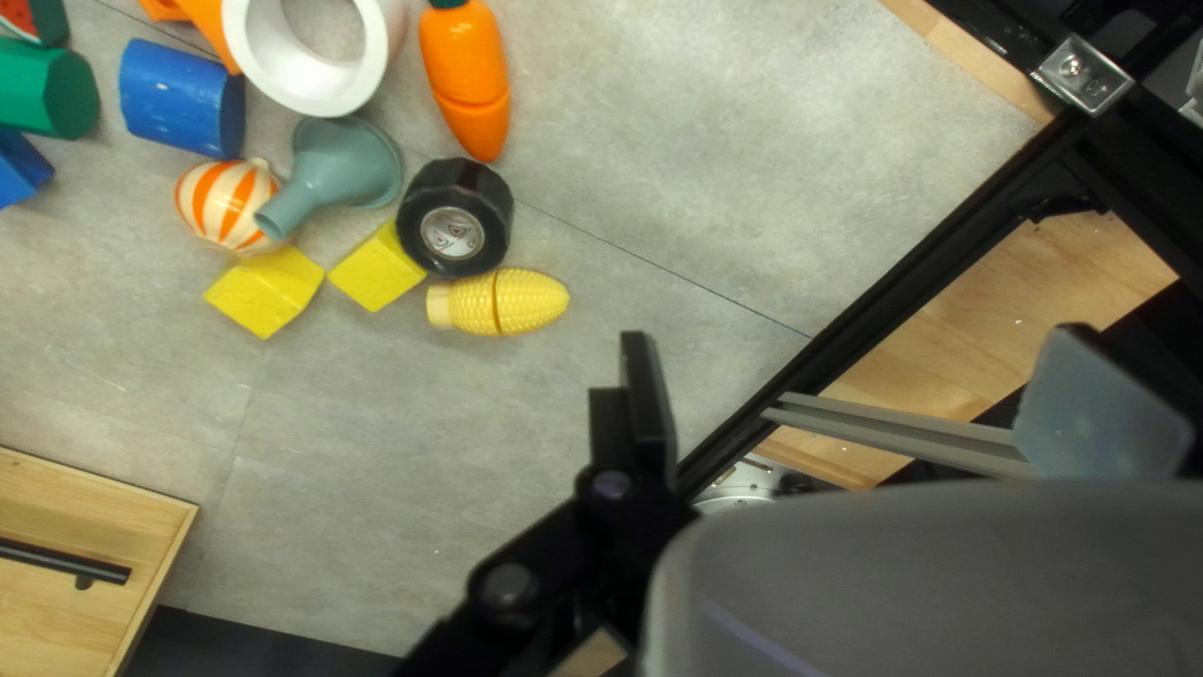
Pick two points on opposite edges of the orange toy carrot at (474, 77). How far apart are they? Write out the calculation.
True size ≈ 3.3 cm
Edges: (431, 86), (506, 71)
Size in pixels = √((506 − 431)² + (86 − 71)²) = 76 px
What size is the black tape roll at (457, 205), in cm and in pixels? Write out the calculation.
True size ≈ 6.1 cm
Edges: (438, 273), (475, 161)
Size in pixels = √((475 − 438)² + (273 − 161)²) = 118 px
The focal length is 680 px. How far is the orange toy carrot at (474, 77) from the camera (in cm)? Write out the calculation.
Depth = focal length × true size ÷ size in pixels = 680 × 3.3 ÷ 76 = 29.5 cm
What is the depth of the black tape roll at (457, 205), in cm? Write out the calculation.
Depth = focal length × true size ÷ size in pixels = 680 × 6.1 ÷ 118 = 35.2 cm
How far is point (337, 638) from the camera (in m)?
0.77
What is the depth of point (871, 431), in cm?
34.4
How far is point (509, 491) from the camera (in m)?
0.55
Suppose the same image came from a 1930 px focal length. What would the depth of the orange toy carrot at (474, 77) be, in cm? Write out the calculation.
Depth = focal length × true size ÷ size in pixels = 1930 × 3.3 ÷ 76 = 83.8 cm
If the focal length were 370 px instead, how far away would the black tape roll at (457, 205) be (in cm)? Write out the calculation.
Depth = focal length × true size ÷ size in pixels = 370 × 6.1 ÷ 118 = 19.1 cm
